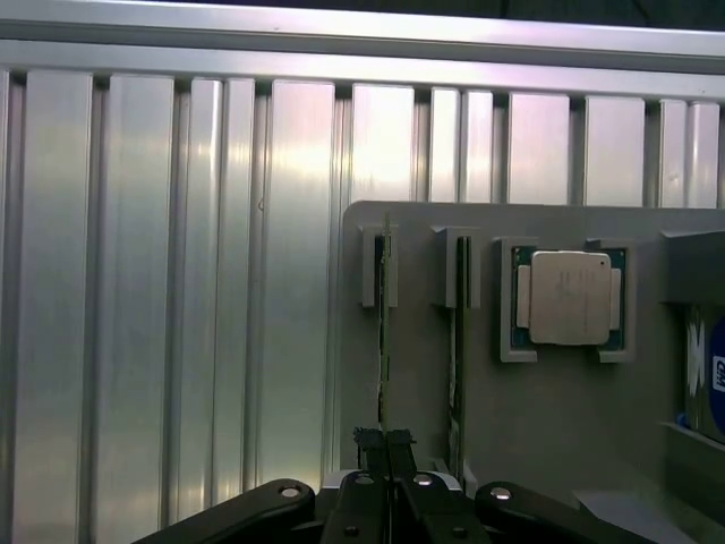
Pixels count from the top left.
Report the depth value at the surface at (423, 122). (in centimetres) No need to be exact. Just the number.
23
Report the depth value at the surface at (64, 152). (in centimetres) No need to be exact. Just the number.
22
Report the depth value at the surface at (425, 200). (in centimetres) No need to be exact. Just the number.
23
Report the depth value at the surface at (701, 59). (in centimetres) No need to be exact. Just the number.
23
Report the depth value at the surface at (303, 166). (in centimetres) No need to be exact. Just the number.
22
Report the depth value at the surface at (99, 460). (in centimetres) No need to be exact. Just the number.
22
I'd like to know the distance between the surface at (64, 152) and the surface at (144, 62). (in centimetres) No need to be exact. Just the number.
6
